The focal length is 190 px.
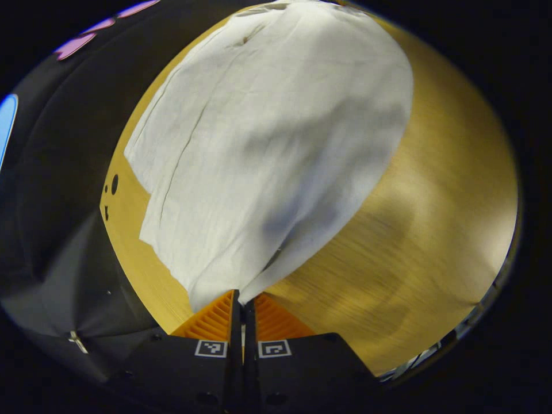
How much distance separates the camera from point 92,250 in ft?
1.079

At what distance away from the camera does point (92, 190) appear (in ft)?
1.074

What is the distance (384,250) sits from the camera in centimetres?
10.5

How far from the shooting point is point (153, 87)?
0.301 meters

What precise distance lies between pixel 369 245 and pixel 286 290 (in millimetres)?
73

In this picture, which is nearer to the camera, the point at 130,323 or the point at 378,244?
the point at 378,244

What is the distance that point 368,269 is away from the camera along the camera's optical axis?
0.353ft

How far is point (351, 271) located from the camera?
0.370 feet

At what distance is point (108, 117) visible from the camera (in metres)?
0.268

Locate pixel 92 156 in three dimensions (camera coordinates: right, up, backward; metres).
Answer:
(-0.470, 0.163, -0.281)

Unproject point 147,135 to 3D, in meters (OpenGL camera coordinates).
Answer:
(-0.224, 0.151, -0.249)

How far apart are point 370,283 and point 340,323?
0.137 ft

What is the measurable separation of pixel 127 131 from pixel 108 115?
0.277 feet

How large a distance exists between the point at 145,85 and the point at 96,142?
0.229 meters

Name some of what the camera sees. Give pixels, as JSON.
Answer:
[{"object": "wooden table", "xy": [428, 230]}]

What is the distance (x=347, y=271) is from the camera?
4.49 inches

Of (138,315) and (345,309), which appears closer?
(345,309)
